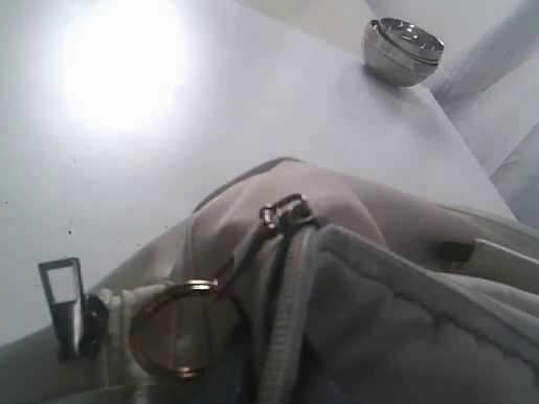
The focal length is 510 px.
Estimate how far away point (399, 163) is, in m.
0.733
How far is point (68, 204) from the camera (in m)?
0.383
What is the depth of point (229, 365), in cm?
9.7
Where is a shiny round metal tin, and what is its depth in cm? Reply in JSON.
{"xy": [402, 50], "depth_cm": 93.9}
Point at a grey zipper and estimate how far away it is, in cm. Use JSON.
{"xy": [279, 346], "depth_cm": 10.2}
